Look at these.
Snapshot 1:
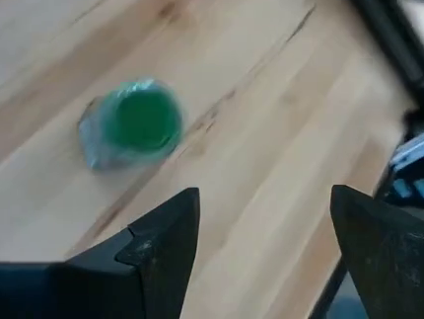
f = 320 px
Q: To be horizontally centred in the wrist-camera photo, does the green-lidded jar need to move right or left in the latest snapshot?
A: right
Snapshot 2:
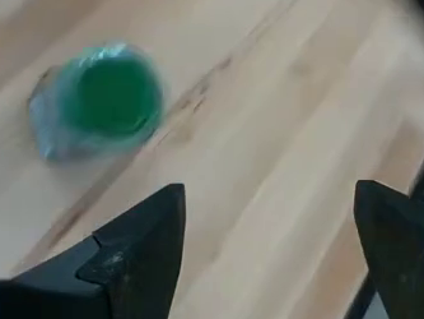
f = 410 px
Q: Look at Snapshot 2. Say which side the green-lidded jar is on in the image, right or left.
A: left
